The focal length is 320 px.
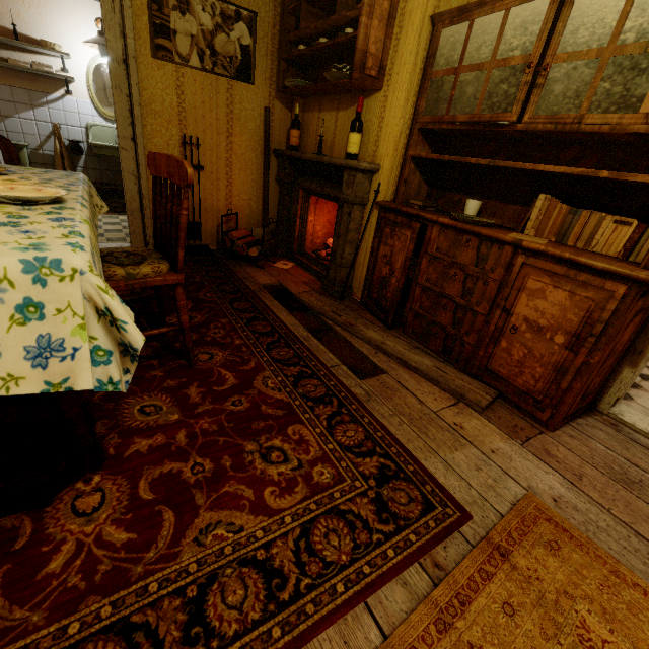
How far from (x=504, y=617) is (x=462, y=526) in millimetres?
283

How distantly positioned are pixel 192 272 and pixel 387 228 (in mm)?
1958

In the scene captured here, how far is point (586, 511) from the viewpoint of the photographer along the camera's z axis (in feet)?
4.69

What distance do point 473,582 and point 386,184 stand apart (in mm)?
2653

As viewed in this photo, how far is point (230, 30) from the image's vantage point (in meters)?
3.19

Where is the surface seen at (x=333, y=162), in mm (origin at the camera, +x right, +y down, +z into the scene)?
(78, -1463, 2936)

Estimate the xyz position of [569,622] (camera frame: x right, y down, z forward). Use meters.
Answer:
(0.78, 0.95, 1.03)

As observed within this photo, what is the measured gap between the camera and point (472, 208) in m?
2.42

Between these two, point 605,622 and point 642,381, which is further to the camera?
point 642,381

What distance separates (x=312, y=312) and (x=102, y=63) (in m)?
5.08

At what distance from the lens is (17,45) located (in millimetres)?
4109

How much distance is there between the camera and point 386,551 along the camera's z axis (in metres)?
1.15

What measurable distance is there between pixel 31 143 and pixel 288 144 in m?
3.85

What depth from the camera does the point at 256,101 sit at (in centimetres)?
358

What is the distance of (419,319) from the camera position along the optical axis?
2607 millimetres

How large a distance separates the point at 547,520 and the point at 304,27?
3950 millimetres

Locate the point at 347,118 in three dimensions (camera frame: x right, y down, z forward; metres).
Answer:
(0.21, -1.93, 3.03)

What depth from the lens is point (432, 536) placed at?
1219 mm

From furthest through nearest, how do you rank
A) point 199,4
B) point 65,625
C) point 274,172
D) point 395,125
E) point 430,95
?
point 274,172
point 199,4
point 395,125
point 430,95
point 65,625

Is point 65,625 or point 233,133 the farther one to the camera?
point 233,133

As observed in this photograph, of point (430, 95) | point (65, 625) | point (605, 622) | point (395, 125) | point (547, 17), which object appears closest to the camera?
point (65, 625)

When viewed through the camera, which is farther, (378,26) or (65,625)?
(378,26)

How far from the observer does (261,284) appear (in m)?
3.28
